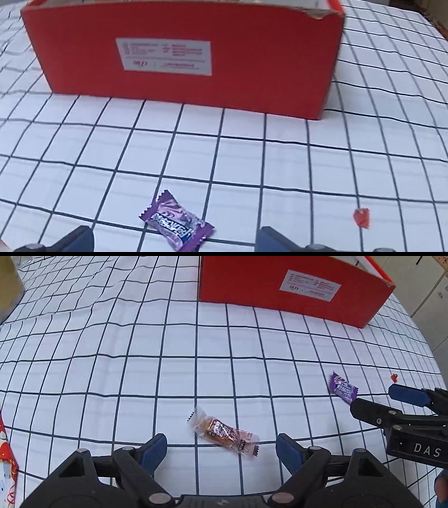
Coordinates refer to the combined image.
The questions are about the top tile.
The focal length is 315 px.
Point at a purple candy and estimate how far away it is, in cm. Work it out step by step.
Position in the image: (176, 222)
Opposite edges: (153, 201), (201, 245)
Span in pixels = sqrt((201 - 153)**2 + (245 - 201)**2) = 65 px
True span ~ 4.4 cm
Distance = focal length * true span / span in pixels = 315 * 4.4 / 65 = 21.3 cm
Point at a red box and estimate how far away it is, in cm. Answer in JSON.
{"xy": [184, 56], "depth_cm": 24.2}
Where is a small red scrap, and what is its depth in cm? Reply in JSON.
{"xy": [361, 217], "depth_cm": 19.4}
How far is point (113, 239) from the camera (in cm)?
20.7
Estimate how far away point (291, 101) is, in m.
0.250
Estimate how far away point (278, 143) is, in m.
0.246
